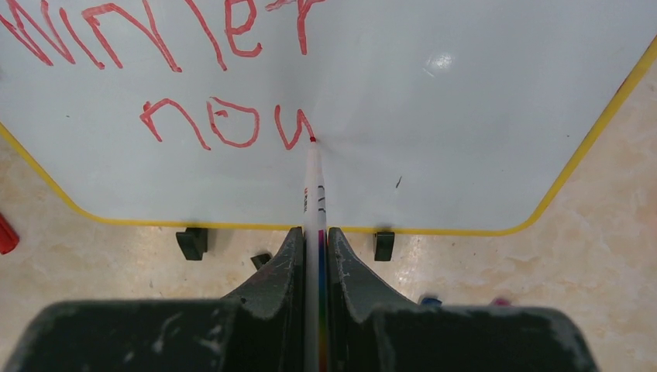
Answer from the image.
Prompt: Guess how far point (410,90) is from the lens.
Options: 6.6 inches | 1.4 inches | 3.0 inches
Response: 6.6 inches

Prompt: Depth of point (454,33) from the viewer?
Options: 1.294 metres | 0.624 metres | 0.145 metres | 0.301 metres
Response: 0.145 metres

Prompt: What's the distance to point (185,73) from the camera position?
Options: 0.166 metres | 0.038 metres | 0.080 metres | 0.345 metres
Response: 0.166 metres

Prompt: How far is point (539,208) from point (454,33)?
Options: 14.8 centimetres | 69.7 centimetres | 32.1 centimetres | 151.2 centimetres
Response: 14.8 centimetres

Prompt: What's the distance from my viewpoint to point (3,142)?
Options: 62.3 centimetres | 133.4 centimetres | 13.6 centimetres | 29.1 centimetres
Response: 29.1 centimetres

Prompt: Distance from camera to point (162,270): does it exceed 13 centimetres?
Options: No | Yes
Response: Yes

